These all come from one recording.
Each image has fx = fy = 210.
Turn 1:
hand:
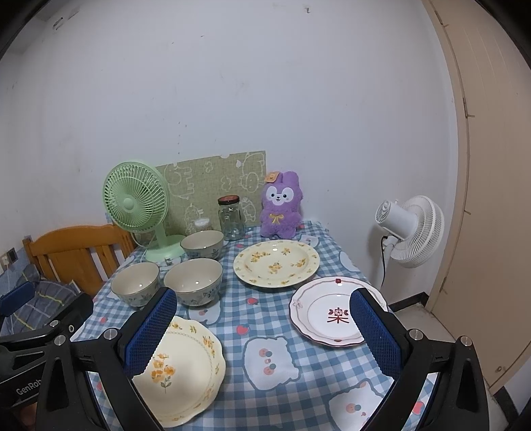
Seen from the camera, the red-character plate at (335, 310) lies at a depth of 34.1 cm.
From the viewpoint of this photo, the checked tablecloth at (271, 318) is 34.8 cm away.
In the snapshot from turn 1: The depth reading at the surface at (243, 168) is 71.1 cm.
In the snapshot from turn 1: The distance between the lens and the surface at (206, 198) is 72.8 cm.
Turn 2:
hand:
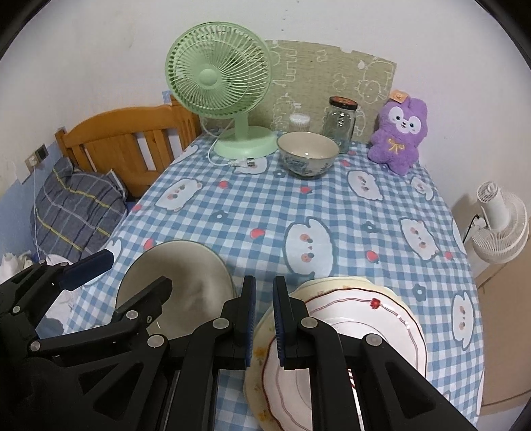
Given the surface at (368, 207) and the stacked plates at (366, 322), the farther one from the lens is the surface at (368, 207).
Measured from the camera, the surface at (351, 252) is 29.5 cm away.
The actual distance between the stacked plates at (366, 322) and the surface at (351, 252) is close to 12.3 cm.
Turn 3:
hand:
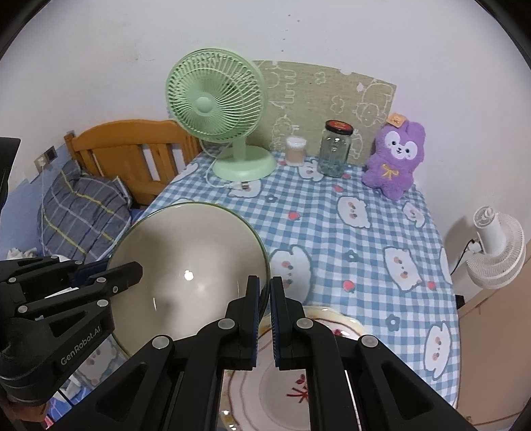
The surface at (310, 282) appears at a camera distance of 31.4 cm.
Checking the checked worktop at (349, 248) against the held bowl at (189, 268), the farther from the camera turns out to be the checked worktop.
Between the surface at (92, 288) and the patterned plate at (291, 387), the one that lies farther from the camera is the patterned plate at (291, 387).
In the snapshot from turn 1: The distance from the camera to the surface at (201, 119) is 64.0 cm.
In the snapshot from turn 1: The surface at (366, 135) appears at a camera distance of 71.4 cm.
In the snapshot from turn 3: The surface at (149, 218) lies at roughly 15.2 cm from the camera.
